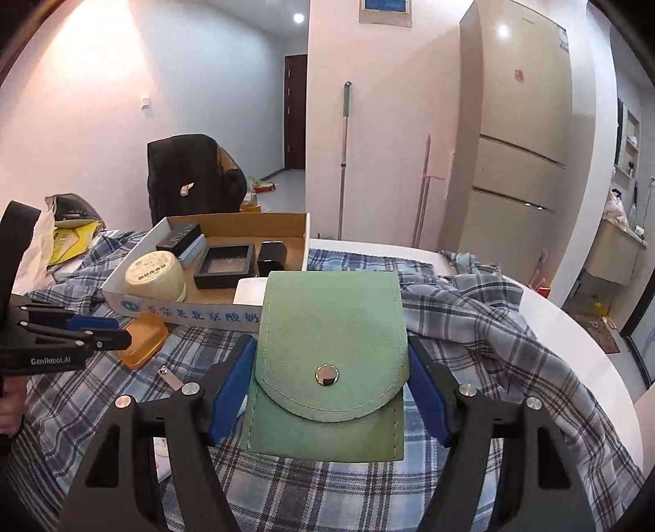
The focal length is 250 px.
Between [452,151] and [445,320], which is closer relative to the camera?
[445,320]

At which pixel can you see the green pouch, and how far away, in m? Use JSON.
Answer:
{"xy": [332, 360], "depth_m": 0.105}

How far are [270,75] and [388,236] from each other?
324.4 centimetres

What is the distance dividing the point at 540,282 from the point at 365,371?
1.627 meters

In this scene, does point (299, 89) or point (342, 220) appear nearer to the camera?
point (342, 220)

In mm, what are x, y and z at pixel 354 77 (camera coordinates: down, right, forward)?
(-1171, 167, 1165)

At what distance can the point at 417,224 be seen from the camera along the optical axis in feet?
4.458

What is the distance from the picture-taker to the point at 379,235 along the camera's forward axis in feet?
5.524

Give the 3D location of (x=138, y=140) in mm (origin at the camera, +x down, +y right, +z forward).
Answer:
(-1007, -1425, 1309)

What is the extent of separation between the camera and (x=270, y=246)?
0.294 m

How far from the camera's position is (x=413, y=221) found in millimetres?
1570

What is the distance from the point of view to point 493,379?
177 millimetres

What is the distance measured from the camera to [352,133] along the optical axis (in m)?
1.367

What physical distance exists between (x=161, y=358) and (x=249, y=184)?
3207mm

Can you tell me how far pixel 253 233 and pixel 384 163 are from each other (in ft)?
4.299

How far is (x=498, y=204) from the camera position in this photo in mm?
936

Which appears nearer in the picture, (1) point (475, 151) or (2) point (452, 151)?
(1) point (475, 151)

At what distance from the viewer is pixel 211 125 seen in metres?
2.107
